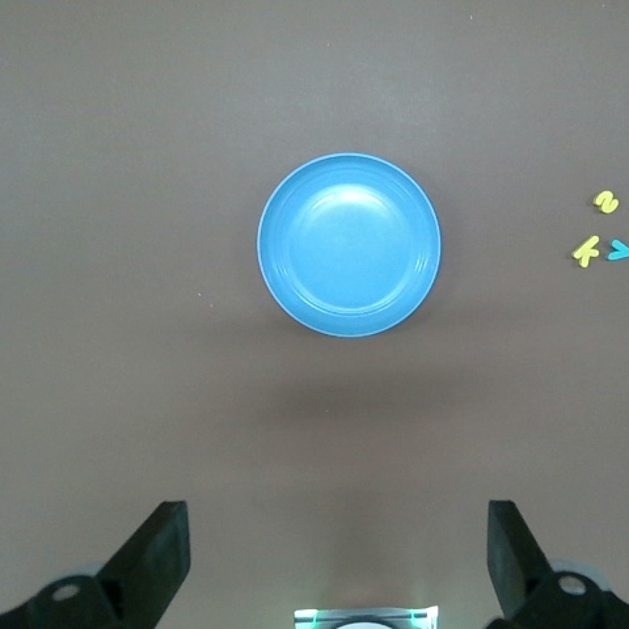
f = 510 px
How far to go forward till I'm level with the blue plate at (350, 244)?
For the fingertips to be even with the blue plate at (350, 244), the arm must advance 413 mm.
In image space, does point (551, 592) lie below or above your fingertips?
In the picture, point (551, 592) is below the fingertips.
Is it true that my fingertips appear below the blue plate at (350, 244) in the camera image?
Yes.
